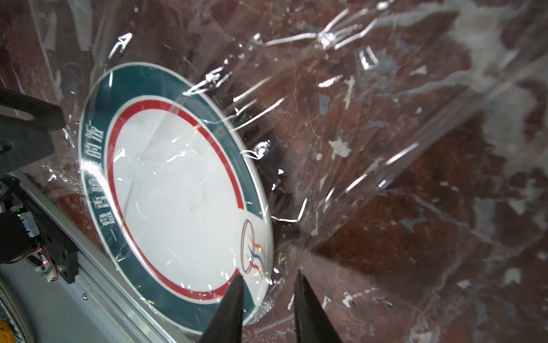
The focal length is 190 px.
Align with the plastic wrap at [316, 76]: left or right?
right

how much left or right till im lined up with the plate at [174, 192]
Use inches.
left 2.7

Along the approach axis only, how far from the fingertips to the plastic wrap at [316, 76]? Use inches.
1.4

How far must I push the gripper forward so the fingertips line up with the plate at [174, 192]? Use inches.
2.2

